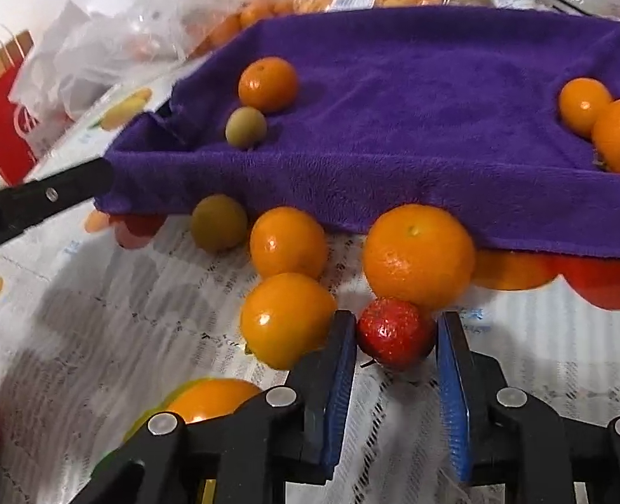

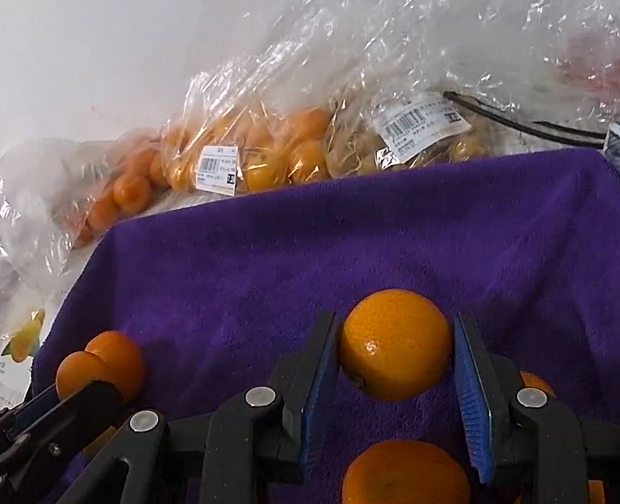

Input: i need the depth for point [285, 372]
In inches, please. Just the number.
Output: 3.7
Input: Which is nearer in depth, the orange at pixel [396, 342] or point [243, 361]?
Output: orange at pixel [396, 342]
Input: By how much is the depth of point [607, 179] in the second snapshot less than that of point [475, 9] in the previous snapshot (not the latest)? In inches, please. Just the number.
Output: 4.2
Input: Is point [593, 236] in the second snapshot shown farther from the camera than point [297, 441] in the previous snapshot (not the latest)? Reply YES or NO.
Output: YES.
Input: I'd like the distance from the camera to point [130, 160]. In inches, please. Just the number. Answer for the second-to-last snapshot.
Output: 8.1
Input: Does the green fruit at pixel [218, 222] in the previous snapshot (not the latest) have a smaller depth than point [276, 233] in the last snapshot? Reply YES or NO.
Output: YES.
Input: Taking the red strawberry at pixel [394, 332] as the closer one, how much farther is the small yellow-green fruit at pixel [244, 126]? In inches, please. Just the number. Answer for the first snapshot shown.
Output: 4.4
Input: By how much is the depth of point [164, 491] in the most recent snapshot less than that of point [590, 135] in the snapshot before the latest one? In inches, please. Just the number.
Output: 3.5
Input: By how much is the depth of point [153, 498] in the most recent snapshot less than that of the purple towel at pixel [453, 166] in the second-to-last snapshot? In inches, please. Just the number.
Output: 2.9
